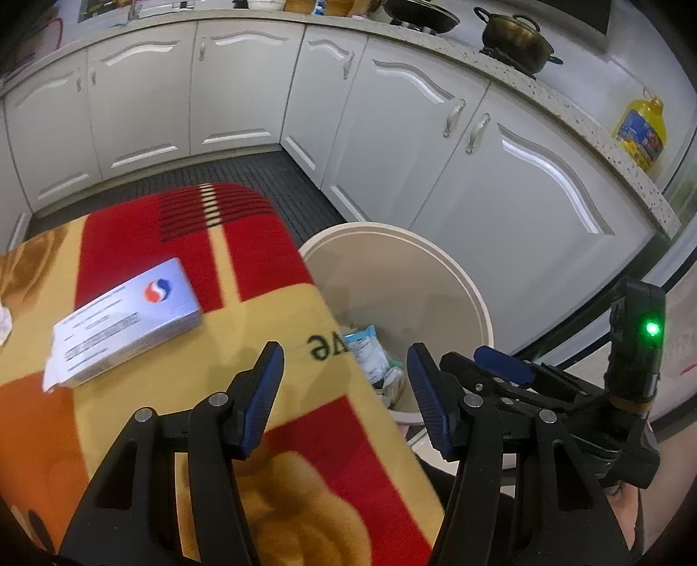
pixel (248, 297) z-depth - 174 mm
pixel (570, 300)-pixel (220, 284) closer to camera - pixel (220, 284)
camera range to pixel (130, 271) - 155 mm
